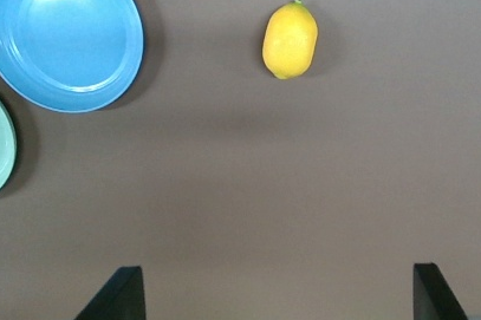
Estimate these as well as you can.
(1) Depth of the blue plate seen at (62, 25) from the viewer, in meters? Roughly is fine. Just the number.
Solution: 0.57
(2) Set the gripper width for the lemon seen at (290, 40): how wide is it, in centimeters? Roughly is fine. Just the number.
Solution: 6
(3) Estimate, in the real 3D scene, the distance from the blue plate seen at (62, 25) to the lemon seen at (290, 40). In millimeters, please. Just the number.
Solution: 296
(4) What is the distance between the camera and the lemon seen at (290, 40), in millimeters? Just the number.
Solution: 508
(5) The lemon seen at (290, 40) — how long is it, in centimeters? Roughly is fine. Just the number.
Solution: 9
